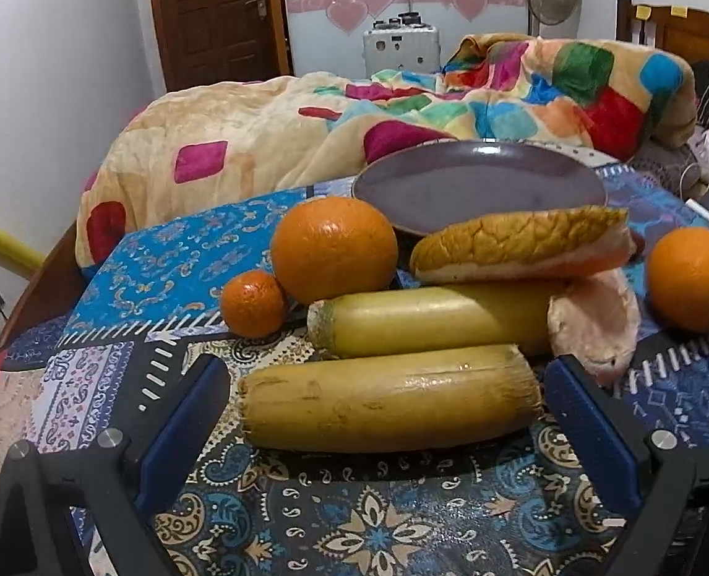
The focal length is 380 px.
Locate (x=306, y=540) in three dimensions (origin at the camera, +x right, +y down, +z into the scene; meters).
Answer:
(-0.018, 0.088, 0.111)

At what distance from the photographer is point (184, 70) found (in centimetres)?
216.9

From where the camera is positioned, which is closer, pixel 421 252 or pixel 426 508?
pixel 426 508

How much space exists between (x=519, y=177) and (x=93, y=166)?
192.5cm

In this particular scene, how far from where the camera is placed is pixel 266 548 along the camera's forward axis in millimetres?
108

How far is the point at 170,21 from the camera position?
75.63 inches

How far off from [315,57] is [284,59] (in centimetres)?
17.3

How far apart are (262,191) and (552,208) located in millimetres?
385

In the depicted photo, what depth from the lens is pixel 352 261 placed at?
0.180 metres

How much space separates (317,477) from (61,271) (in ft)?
2.079

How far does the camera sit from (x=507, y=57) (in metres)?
0.784

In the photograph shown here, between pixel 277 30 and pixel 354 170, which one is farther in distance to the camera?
pixel 277 30

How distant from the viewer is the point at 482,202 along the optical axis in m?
0.267

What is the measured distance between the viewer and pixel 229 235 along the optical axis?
295 mm

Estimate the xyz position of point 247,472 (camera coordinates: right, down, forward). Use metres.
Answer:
(-0.044, 0.075, 0.136)

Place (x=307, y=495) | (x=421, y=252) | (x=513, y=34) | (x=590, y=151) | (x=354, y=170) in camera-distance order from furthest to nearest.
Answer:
(x=513, y=34) → (x=354, y=170) → (x=590, y=151) → (x=421, y=252) → (x=307, y=495)

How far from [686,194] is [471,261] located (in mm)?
818

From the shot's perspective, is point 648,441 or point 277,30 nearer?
point 648,441

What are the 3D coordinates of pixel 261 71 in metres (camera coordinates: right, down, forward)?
(-0.670, -1.456, 2.247)

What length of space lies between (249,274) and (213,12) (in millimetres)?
2683

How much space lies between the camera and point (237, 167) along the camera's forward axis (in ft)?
1.724

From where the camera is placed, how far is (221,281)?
0.808 ft

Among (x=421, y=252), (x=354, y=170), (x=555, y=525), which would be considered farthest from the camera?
(x=354, y=170)
